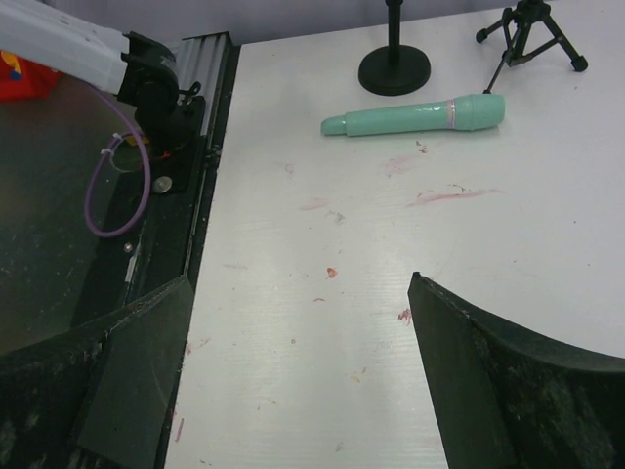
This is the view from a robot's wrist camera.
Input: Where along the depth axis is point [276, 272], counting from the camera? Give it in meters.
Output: 0.440
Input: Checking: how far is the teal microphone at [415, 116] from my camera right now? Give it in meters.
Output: 0.498
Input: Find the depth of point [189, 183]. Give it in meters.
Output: 0.534
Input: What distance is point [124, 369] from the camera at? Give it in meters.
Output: 0.097
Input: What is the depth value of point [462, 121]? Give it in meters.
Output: 0.488
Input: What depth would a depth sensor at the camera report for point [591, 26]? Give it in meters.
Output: 0.586
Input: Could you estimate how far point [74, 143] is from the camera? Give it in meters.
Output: 0.620
